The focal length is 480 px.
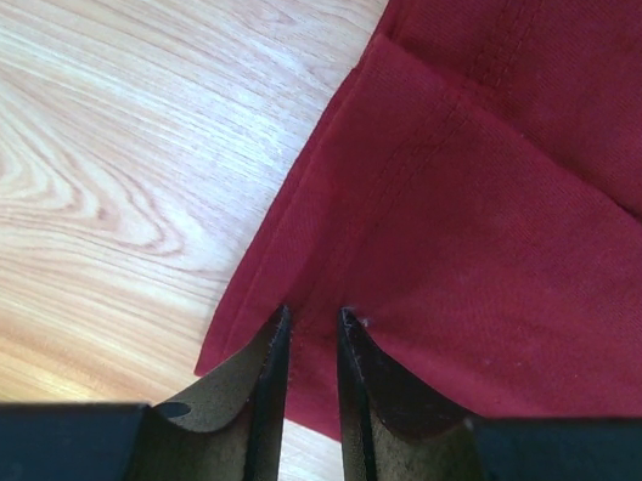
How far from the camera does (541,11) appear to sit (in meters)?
0.11

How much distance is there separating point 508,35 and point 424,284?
0.07 m

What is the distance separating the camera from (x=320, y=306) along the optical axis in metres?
0.15

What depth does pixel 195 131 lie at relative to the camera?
134 millimetres

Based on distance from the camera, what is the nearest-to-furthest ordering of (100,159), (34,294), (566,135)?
(566,135), (100,159), (34,294)

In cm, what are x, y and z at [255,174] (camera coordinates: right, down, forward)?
(-1.9, -1.9, 13.6)

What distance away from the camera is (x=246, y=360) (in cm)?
10.2

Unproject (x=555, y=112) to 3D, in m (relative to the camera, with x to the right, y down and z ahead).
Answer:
(0.057, -0.031, 0.116)

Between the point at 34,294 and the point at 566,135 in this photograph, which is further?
the point at 34,294

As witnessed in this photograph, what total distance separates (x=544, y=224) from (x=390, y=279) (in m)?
0.04

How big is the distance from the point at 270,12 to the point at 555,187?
0.276ft

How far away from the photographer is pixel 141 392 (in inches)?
7.01

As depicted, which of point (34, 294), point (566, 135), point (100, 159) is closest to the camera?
point (566, 135)

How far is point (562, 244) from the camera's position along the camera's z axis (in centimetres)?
12.8

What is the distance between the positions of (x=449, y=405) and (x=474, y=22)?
0.279ft

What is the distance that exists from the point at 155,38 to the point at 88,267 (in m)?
0.08

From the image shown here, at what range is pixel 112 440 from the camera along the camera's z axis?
0.102ft

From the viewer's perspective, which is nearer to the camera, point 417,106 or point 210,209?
point 417,106

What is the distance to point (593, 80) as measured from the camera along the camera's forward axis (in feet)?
0.37

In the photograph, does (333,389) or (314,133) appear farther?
(333,389)

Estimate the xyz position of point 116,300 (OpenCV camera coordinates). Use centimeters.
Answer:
(-7.1, 2.1, 16.2)

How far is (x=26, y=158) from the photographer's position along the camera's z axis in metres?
0.14
